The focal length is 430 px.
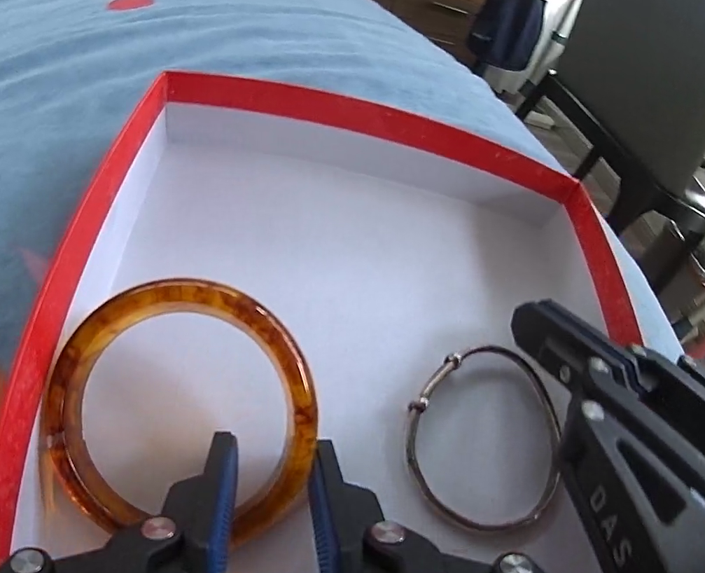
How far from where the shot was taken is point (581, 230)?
187mm

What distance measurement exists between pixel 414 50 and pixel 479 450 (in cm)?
34.1

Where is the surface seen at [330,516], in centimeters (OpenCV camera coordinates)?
(-0.3, 4.8, 8.0)

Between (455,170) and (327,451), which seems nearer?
(327,451)

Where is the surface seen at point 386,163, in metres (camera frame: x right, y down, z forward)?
(0.017, -0.057, 0.195)

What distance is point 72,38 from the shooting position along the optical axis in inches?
9.01

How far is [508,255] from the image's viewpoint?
0.639 ft

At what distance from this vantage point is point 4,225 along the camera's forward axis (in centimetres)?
12.6

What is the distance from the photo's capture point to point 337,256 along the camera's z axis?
0.164m

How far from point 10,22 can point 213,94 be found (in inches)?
12.11

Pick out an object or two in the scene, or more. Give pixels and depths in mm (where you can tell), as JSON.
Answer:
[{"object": "amber bangle", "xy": [178, 405]}, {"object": "red-rimmed box", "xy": [110, 215], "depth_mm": 127}, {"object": "thin silver bangle", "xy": [479, 439]}]

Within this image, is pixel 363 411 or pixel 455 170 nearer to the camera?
pixel 363 411

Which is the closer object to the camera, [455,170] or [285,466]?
[285,466]

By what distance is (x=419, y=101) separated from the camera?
26.6 cm

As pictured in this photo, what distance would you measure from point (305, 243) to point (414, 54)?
0.267 m

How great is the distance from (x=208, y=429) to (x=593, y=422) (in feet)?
0.347

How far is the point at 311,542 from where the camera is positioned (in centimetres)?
10.4

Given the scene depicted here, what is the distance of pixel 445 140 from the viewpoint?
189 mm
